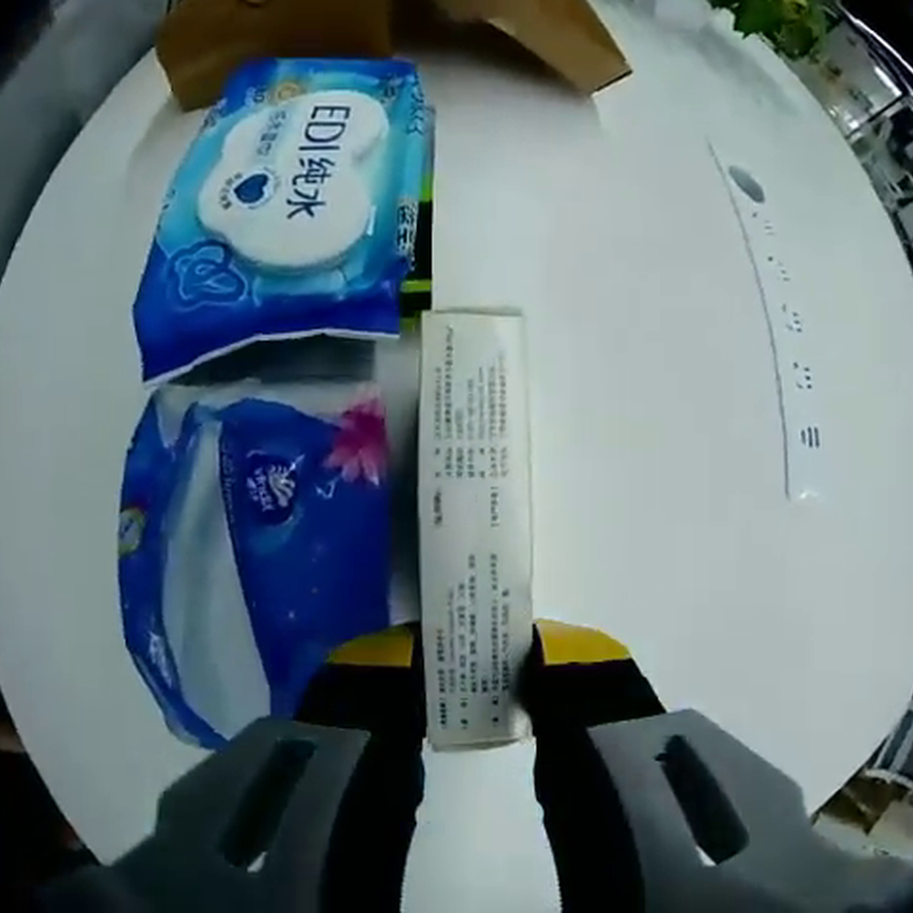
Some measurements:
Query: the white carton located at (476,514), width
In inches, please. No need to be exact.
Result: ~1 in.
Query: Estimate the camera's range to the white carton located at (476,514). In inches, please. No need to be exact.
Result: ~4 in.
